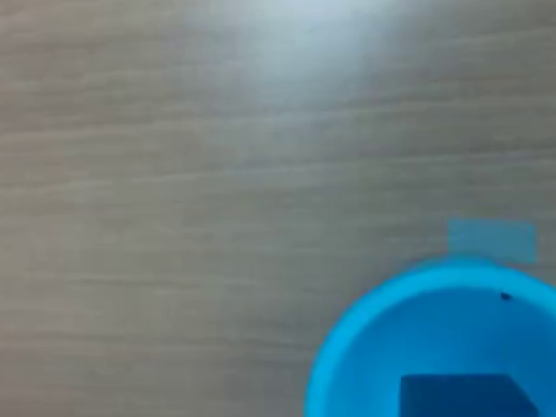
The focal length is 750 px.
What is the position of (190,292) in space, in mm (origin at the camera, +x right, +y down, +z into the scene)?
(-37, 35, 317)

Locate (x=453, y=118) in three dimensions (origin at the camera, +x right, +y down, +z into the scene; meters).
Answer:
(0.068, -0.035, 0.289)

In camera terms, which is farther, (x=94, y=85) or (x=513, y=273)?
(x=94, y=85)

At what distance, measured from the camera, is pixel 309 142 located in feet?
0.987

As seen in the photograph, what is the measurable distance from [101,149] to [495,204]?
0.162 meters

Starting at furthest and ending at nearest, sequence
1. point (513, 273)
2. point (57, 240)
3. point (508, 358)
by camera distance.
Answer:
point (57, 240)
point (508, 358)
point (513, 273)

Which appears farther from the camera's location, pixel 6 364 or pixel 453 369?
pixel 6 364

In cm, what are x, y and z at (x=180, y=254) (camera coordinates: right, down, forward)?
(-4.1, 1.9, 31.6)

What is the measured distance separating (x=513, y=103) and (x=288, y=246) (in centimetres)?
10.4

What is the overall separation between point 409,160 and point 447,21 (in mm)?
54

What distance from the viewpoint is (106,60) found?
314 mm

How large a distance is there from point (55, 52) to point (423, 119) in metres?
0.152

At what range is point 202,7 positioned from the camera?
30.4cm

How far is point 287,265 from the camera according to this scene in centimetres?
30.8

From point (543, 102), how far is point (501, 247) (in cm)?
5.8

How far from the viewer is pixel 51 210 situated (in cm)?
32.5

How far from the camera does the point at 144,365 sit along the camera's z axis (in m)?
0.324

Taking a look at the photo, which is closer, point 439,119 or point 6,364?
point 439,119

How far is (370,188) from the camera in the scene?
0.298 meters

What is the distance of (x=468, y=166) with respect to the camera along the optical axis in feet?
0.951

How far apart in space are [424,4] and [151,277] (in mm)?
156

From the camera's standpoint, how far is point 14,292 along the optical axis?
332 mm

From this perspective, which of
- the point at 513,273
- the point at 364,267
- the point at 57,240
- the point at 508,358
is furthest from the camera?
the point at 57,240
